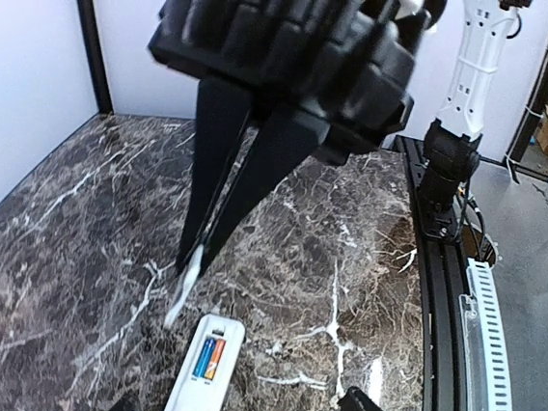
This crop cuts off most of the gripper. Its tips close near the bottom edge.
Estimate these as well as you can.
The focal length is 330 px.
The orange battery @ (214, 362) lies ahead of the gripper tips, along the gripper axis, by 16.5 cm.
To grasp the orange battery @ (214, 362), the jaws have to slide left.
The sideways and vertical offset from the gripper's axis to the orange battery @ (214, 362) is 2.3 cm left and 15.1 cm down.
